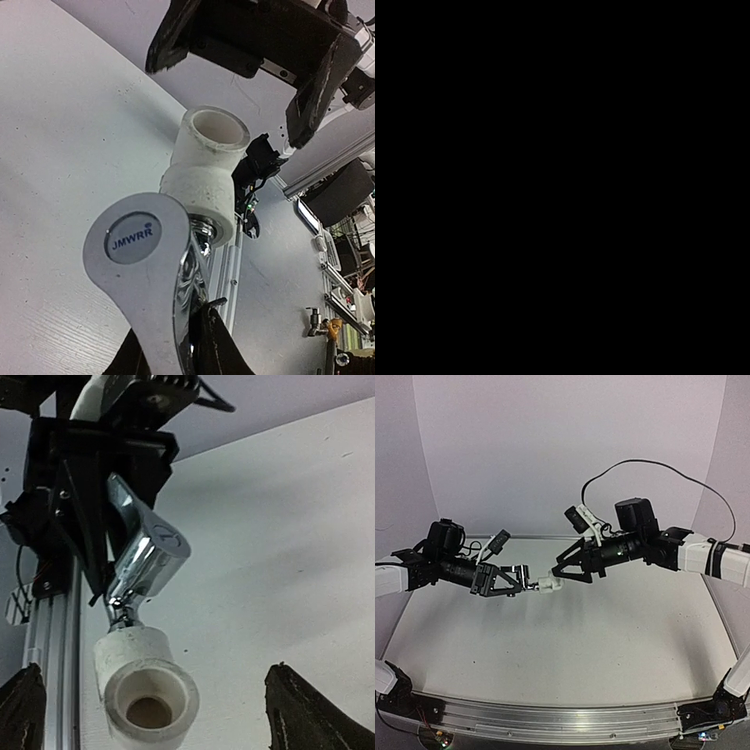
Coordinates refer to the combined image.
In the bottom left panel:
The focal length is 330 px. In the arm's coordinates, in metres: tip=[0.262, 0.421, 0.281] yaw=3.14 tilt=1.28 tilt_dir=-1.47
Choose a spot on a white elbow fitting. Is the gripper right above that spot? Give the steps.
White elbow fitting: pixel (141, 684)
Going straight down, the gripper lands at: (177, 700)
Error right in the picture ≈ -0.013 m
Error up in the picture ≈ 0.008 m
Picture right, in the arm's axes = (cos(yaw), sin(yaw)) = (cos(3.14), sin(3.14)) = (-1.000, 0.002)
Picture up, in the arm's axes = (-sin(yaw), cos(yaw)) = (-0.002, -1.000)
Move = error right × picture right + error up × picture up = -0.013 × (-1.000, 0.002) + 0.008 × (-0.002, -1.000) = (0.013, -0.008) m
Goal = tip + move = (0.262, 0.421) + (0.013, -0.008) = (0.275, 0.413) m
Distance to move = √(0.013² + (-0.008)²) = 0.015 m
Lined up (within 0.02 m)? 0.015 < 0.02, so yes
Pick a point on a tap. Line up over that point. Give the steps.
Tap: pixel (146, 551)
Going straight down, the gripper lands at: (177, 700)
Error right in the picture ≈ -0.008 m
Error up in the picture ≈ 0.067 m
Picture right, in the arm's axes = (cos(yaw), sin(yaw)) = (cos(3.14), sin(3.14)) = (-1.000, 0.002)
Picture up, in the arm's axes = (-sin(yaw), cos(yaw)) = (-0.002, -1.000)
Move = error right × picture right + error up × picture up = -0.008 × (-1.000, 0.002) + 0.067 × (-0.002, -1.000) = (0.008, -0.067) m
Goal = tip + move = (0.262, 0.421) + (0.008, -0.067) = (0.270, 0.354) m
Distance to move = √(0.008² + (-0.067)²) = 0.067 m
Already lined up (within 0.02 m)? 0.067 ≥ 0.02, so no
